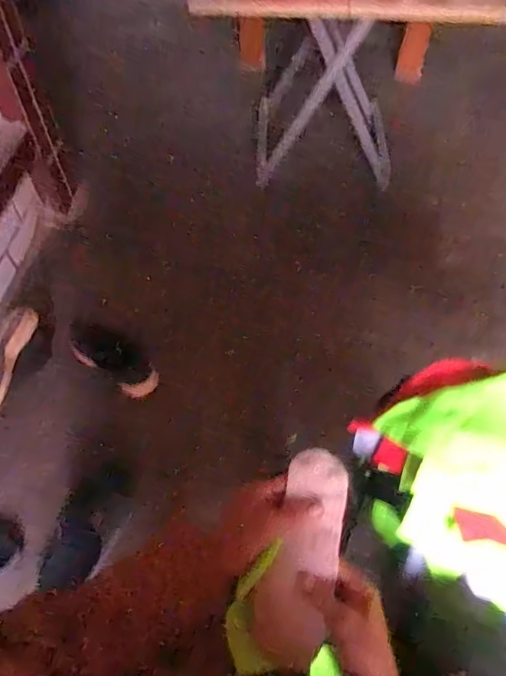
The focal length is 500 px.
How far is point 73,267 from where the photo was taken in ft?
4.501

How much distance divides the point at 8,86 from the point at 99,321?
56.1 cm

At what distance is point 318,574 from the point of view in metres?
0.450

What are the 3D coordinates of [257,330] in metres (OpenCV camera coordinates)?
(0.017, -0.014, 1.488)

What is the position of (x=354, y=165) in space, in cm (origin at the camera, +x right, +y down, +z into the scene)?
(30.8, -50.6, 153.5)

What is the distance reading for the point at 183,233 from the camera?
1.485m

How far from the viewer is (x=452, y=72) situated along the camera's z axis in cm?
188.6

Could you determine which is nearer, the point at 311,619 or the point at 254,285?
the point at 311,619

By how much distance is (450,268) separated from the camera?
153.2 cm

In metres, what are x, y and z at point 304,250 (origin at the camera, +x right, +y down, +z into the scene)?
(0.167, -0.269, 1.609)

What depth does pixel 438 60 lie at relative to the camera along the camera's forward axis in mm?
1901

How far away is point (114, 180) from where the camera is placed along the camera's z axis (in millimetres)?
1364

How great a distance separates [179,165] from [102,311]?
49.3 cm

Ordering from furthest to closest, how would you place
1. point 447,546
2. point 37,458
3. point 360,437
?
point 37,458
point 360,437
point 447,546

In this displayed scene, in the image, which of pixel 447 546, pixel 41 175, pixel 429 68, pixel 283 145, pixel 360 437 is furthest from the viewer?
pixel 429 68

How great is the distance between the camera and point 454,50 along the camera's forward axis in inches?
73.32

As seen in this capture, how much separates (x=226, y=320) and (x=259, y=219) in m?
0.335

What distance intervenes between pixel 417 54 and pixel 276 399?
1.374 meters

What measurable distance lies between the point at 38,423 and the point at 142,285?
46.1cm

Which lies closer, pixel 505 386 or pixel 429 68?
pixel 505 386

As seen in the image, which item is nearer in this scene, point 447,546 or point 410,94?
point 447,546

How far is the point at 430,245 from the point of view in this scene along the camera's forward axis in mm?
1579

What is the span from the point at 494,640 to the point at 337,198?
130.5 cm
